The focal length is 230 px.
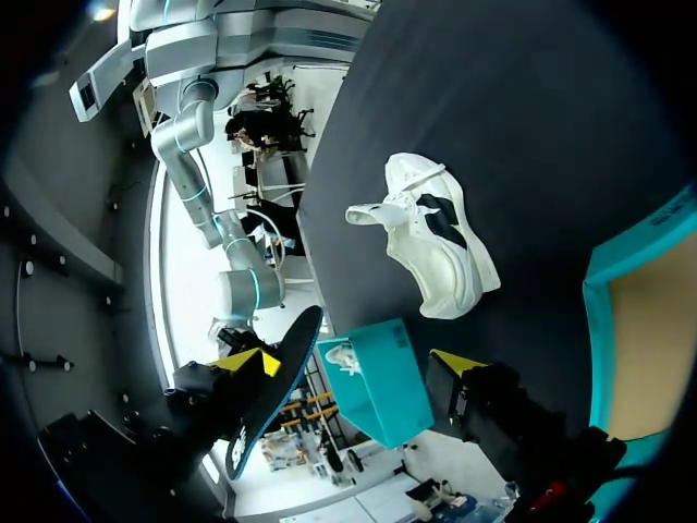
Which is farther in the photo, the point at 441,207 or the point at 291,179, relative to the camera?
the point at 291,179

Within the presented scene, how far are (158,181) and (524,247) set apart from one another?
4.41 m

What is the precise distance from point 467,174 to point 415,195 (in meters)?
0.09

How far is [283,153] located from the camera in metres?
3.94

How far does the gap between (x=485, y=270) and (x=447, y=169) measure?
0.561 feet

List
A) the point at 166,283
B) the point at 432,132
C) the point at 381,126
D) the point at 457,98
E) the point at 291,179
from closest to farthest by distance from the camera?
1. the point at 457,98
2. the point at 432,132
3. the point at 381,126
4. the point at 166,283
5. the point at 291,179

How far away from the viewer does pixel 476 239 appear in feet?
0.96

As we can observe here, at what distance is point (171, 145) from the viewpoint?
0.42 metres

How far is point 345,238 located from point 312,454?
3.40 meters

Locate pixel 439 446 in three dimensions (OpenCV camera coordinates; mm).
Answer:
(885, 1699, 1561)

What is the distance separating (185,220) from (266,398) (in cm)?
389.8

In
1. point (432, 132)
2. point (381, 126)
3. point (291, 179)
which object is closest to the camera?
point (432, 132)

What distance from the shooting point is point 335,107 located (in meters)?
0.58

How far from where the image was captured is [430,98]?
0.30 meters

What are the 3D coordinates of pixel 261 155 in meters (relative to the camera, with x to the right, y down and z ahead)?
(-1.322, -1.754, 3.133)

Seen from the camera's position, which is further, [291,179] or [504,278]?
[291,179]

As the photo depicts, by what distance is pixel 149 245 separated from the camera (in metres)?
2.39

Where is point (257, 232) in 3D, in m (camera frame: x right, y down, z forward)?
(-1.340, -0.522, 3.274)

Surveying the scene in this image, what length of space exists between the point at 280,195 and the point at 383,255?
3458mm

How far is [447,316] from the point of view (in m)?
0.27

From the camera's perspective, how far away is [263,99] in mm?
3237

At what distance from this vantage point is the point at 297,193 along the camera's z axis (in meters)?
3.77

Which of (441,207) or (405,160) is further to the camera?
(405,160)
